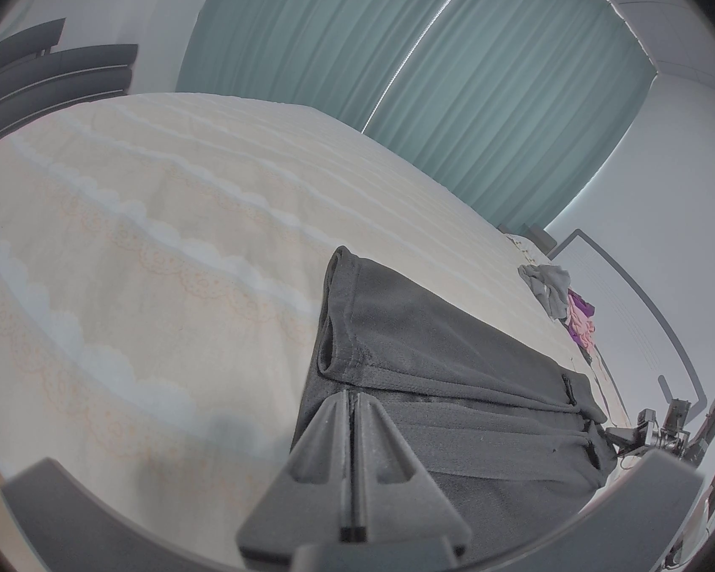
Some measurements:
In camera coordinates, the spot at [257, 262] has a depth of 0.124m.
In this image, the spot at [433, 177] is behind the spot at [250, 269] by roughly 1.336m.
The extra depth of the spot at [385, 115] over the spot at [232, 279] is 1.118m.
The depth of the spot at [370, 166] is 0.469m.
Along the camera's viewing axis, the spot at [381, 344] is 0.117m out.
